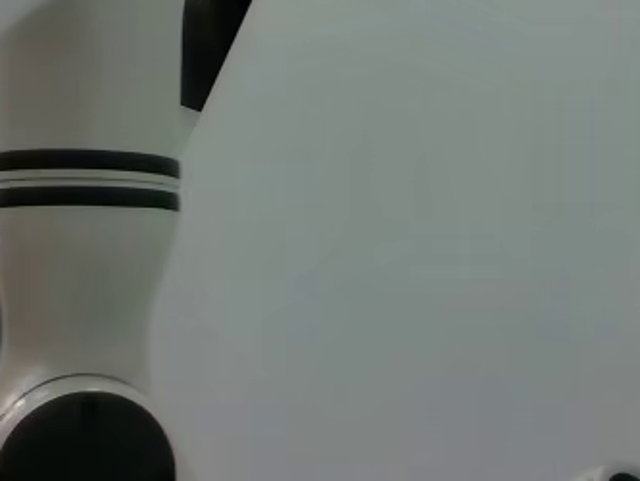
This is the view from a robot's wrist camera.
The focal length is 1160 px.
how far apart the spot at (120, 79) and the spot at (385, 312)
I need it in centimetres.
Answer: approx. 41.6 centimeters
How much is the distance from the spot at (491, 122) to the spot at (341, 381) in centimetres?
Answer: approx. 21.4 centimeters
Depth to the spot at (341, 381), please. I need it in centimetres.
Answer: approx. 78.2 centimeters
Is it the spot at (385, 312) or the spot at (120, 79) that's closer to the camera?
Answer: the spot at (120, 79)
